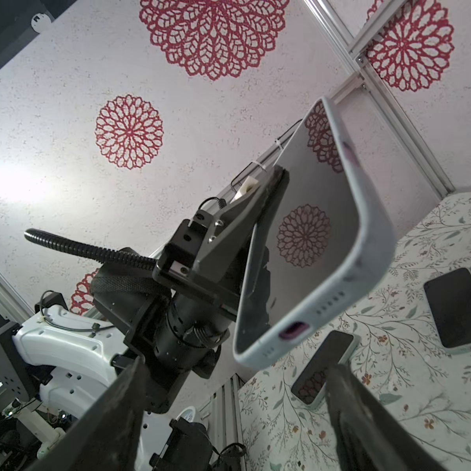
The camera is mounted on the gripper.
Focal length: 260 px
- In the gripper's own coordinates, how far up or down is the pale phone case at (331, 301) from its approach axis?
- Offset is 1.7 inches up.
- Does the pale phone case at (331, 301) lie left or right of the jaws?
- I'm going with right.
